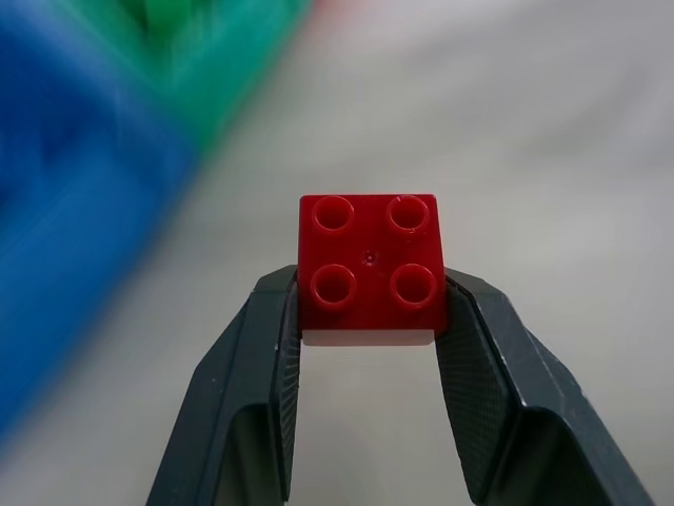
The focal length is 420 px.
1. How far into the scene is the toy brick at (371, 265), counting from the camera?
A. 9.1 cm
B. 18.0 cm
A.
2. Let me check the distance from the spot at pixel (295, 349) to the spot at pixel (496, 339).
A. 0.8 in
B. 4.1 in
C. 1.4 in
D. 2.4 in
C.
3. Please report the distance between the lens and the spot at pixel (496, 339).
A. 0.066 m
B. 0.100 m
A.
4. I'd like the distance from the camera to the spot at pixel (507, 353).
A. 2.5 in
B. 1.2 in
A.
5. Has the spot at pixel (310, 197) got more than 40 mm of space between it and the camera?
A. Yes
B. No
A.
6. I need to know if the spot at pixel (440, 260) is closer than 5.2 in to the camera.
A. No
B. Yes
B.
